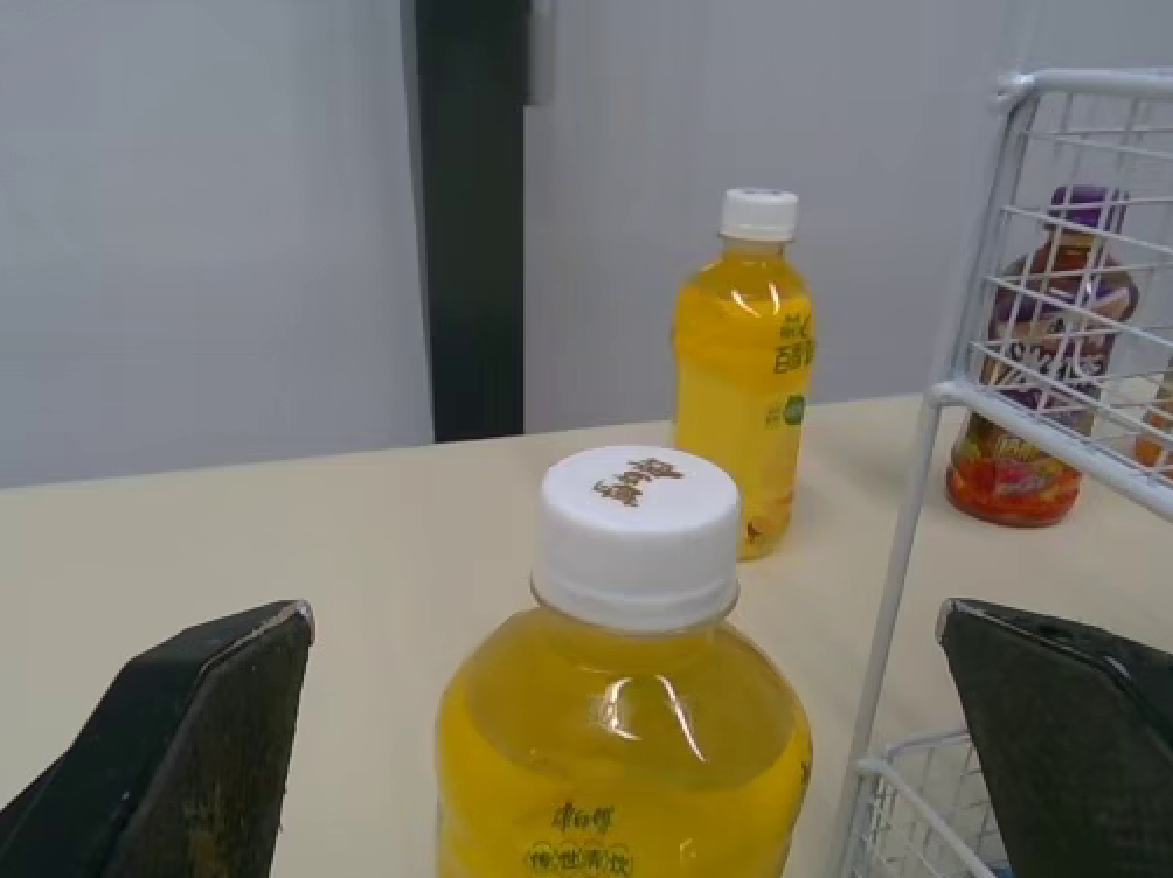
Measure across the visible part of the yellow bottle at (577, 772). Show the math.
Actual span: about 5.8 cm
Opposite edges: (438, 772), (809, 772)
Apparent span = 809 - 438 = 371 px
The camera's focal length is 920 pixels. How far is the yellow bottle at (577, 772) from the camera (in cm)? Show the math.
Distance from the camera = focal length * actual span / apparent span = 920 * 5.8 / 371 = 14.4 cm
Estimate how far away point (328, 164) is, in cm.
57.8
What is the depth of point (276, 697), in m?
0.089
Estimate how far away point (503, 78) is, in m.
0.552
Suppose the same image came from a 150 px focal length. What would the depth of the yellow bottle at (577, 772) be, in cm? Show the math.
Distance from the camera = focal length * actual span / apparent span = 150 * 5.8 / 371 = 2.3 cm
